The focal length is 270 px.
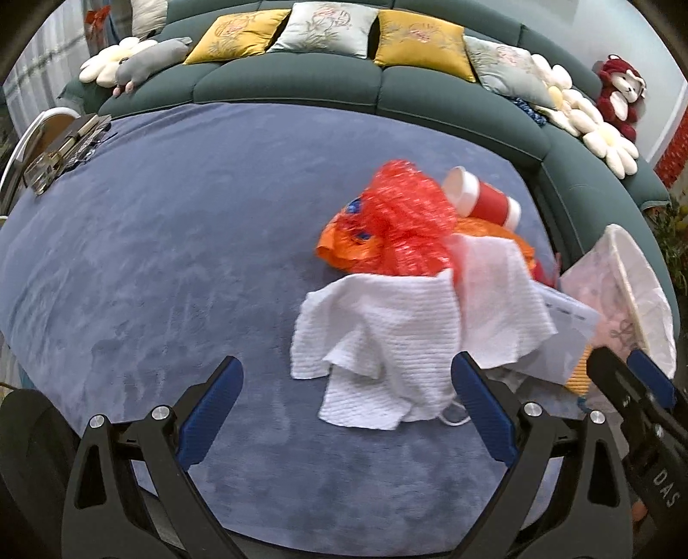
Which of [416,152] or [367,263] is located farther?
[416,152]

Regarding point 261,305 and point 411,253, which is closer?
point 411,253

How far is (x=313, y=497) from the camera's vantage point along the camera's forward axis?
14.3 cm

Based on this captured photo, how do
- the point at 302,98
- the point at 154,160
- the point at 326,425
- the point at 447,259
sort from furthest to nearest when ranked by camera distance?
the point at 302,98 > the point at 154,160 > the point at 447,259 > the point at 326,425

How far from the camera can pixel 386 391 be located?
19.0 cm

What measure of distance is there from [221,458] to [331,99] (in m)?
0.945

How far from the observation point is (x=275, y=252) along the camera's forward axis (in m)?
0.246

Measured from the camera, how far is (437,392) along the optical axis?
16.7 cm

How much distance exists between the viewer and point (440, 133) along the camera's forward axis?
418mm

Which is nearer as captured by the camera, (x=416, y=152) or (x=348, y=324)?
(x=348, y=324)

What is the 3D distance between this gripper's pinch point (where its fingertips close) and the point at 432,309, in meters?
0.067

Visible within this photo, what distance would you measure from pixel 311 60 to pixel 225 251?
94.8cm

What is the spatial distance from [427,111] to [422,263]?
802mm

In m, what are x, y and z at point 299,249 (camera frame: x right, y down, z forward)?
(-0.044, -0.028, 0.251)

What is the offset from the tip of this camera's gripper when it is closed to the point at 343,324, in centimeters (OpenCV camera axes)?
(-0.1, -0.1, 6.3)

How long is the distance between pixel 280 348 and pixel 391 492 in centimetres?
14.5

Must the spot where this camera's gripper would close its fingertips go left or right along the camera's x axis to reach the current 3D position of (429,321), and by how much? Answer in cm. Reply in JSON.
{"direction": "right", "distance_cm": 5.5}

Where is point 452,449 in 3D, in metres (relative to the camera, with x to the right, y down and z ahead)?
(0.086, 0.137, 0.168)

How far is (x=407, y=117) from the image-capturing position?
75.7 centimetres

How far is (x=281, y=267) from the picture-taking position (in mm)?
239

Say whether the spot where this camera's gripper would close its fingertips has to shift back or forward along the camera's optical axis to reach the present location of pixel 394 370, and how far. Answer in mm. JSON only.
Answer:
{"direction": "forward", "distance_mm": 43}

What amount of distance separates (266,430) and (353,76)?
0.981 m

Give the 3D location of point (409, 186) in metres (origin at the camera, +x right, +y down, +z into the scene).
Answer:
(0.055, -0.079, 0.211)

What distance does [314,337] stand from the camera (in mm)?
192

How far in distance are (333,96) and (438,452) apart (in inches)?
37.16

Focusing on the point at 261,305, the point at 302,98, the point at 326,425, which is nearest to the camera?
the point at 326,425

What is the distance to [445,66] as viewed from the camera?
77.5 centimetres
